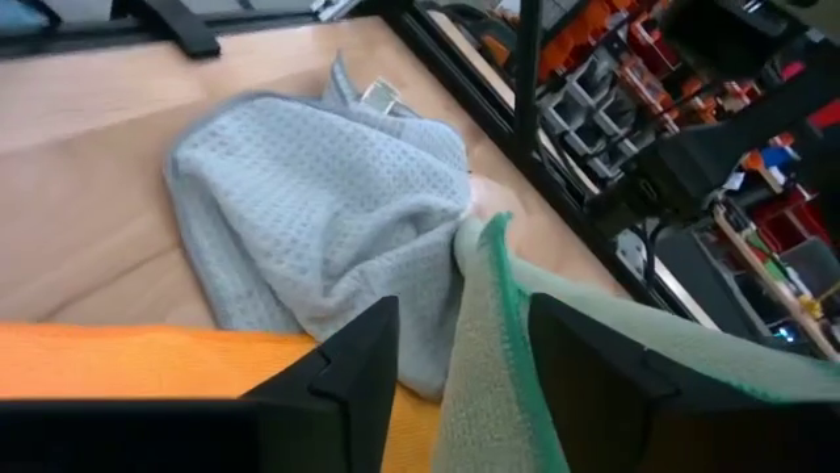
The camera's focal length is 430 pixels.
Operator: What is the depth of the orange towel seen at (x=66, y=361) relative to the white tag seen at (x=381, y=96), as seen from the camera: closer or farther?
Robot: Closer.
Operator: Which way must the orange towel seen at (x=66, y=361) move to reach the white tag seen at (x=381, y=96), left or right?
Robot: Right.
